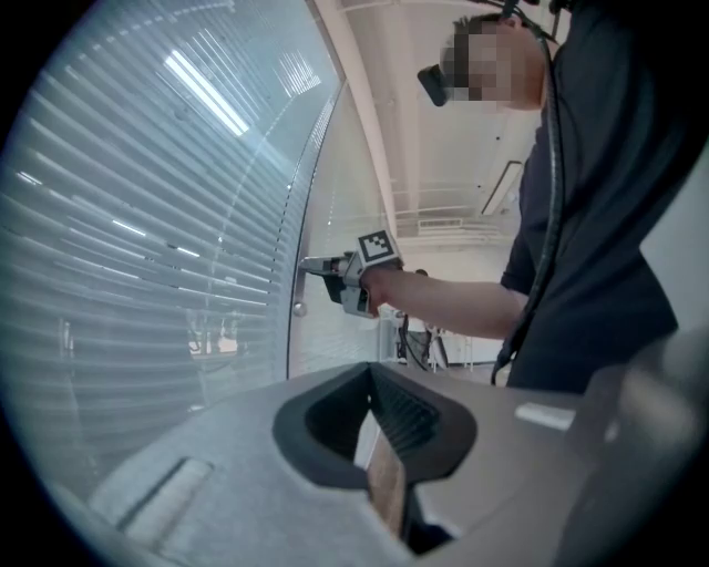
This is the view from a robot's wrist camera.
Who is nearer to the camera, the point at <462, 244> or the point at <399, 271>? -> The point at <399, 271>, I think.
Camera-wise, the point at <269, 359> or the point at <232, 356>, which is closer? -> the point at <232, 356>
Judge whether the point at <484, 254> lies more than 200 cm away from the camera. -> Yes
